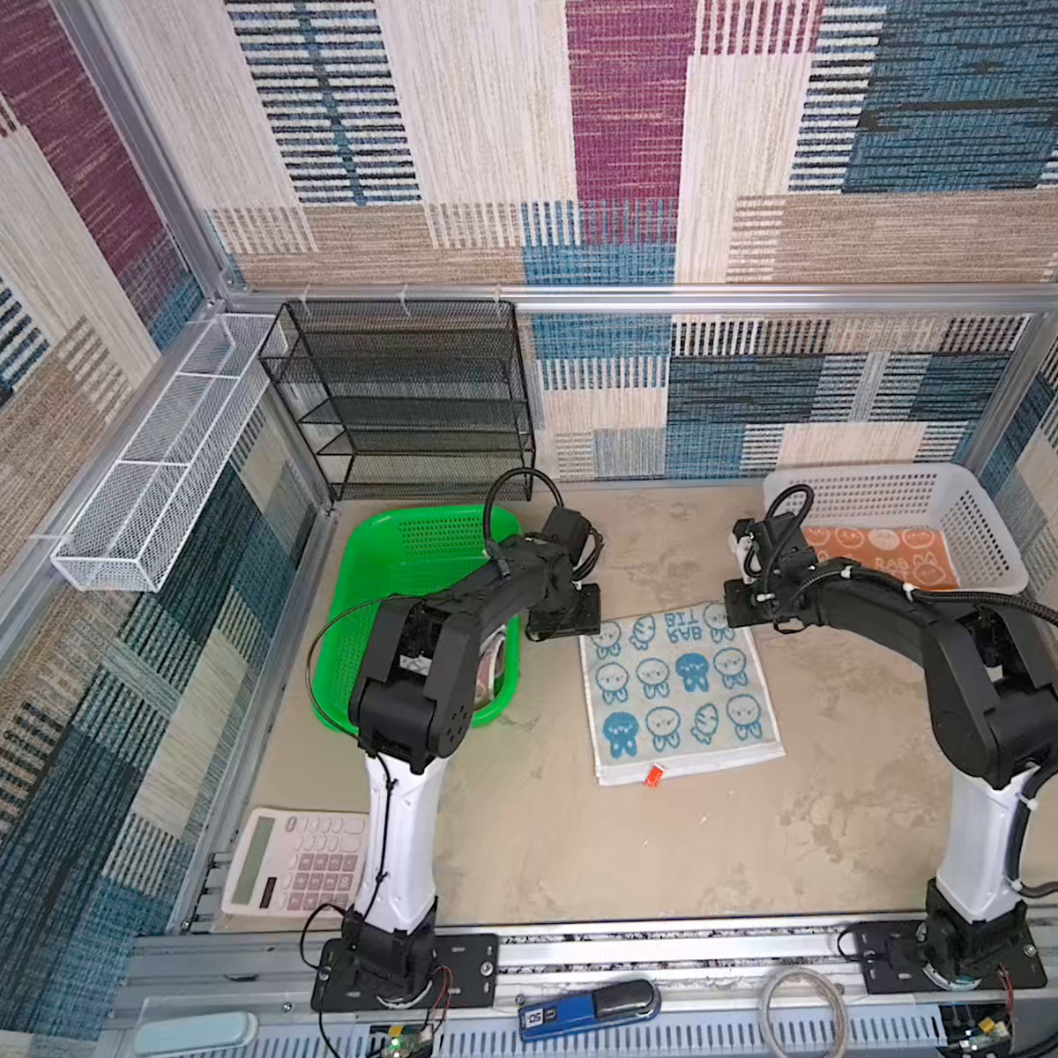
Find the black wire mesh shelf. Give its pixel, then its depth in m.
(402, 398), 1.116 m
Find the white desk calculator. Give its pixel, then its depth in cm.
(286, 862), 80.9 cm
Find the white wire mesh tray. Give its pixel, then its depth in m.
(133, 526), 0.719 m
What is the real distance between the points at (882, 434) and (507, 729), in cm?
81.9
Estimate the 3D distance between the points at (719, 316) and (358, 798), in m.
0.807
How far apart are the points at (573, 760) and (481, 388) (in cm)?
61.5
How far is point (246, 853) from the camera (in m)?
0.794
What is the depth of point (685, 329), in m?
1.033
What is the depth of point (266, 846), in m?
0.809
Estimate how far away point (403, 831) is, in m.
0.603
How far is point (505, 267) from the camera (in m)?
0.939
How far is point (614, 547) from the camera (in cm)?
115.1
